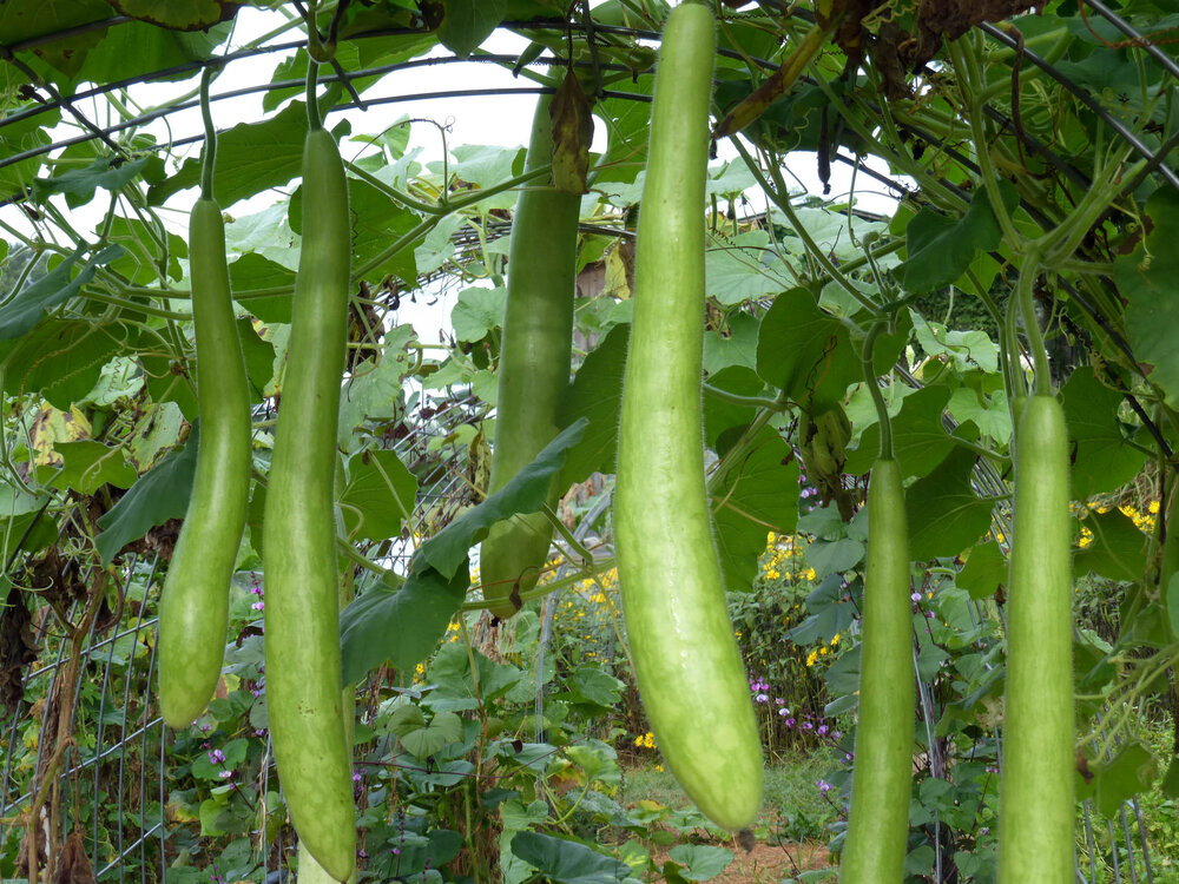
### What distance is the long green gourd located at x=215, y=468 from the camera at?
Approximately 3.9ft.

### What's the range from the camera to the yellow-brown wilted leaf located at x=571, y=136?
It's 4.7ft away.

### Please, the length of the yellow-brown wilted leaf located at x=571, y=136?
Approximately 0.4ft.

### How long is the long green gourd located at x=215, y=468 at its longest point?
It's 1.6ft long.

